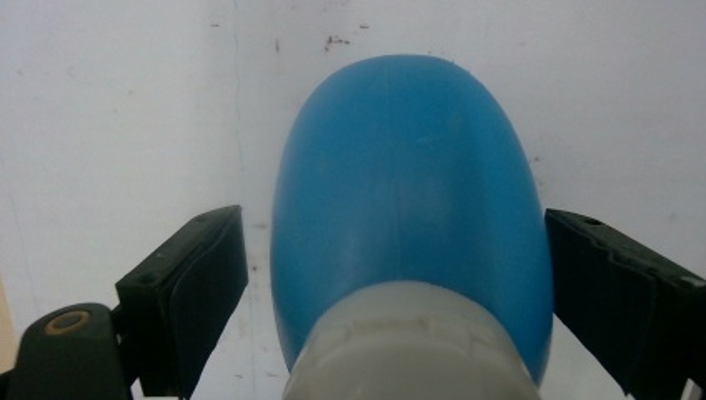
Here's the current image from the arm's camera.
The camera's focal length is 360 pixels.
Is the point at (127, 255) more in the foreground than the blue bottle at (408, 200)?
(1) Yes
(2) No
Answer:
(2) No
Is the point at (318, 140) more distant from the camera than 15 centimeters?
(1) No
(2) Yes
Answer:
(1) No
